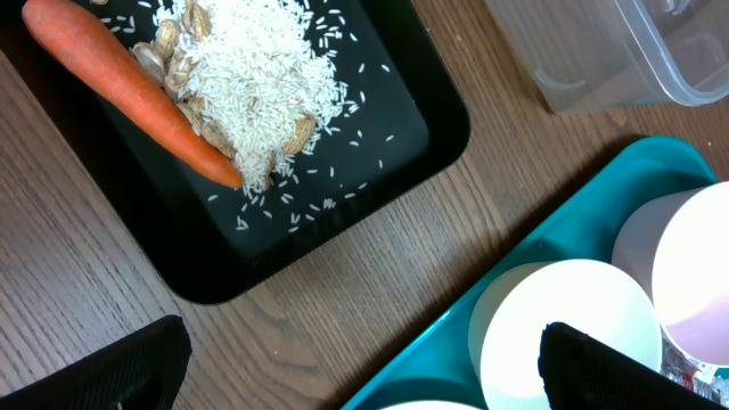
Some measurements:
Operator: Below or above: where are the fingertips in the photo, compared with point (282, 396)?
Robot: In the photo, the fingertips are above point (282, 396).
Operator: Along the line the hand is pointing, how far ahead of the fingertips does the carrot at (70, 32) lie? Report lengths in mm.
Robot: About 128 millimeters along the axis.
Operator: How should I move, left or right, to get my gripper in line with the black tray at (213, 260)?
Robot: I'm going with left.
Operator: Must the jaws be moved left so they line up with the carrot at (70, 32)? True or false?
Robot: true
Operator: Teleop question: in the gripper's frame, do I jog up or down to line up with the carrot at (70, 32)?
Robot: Move up.
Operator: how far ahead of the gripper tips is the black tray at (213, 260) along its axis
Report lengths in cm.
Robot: Close to 11.7 centimeters.
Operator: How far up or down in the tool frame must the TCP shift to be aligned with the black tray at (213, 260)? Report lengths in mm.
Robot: The gripper should go 57 millimeters down.
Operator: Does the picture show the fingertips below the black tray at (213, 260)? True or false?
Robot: True.
